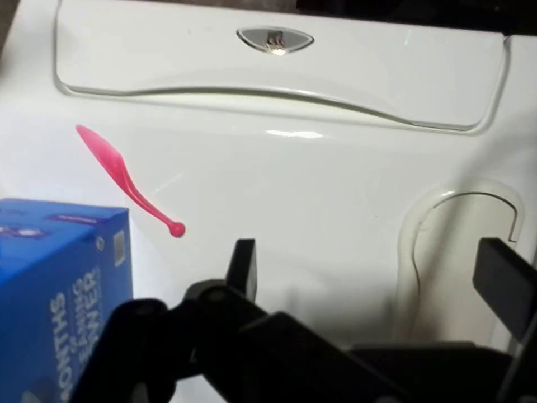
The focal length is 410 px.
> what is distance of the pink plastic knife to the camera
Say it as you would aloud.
Twenty inches.
